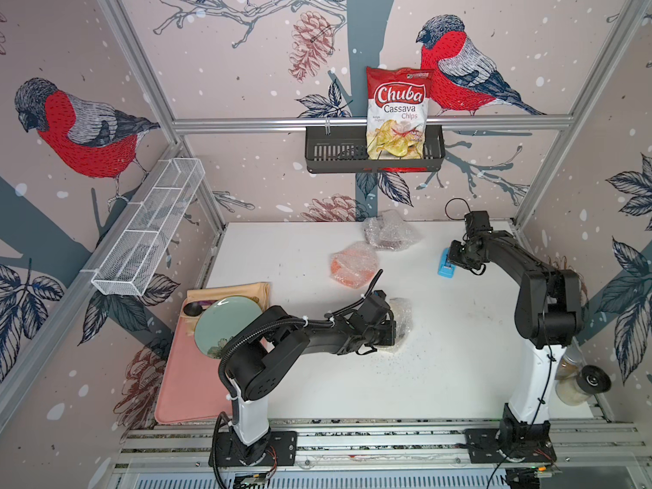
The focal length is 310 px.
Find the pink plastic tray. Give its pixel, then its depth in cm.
(182, 400), 81.5 cm
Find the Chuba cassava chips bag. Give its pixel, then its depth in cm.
(396, 126), 87.3 cm
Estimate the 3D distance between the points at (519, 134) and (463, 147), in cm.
17.2
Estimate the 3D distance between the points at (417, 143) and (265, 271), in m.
0.646
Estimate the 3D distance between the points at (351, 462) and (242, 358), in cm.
44.2
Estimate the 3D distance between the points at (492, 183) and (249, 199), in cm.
90.5
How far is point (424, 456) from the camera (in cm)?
73.9
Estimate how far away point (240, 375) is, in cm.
48.2
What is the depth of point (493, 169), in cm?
109.6
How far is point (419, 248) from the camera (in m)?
1.139
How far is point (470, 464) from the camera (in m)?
0.728
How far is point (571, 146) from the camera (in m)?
0.976
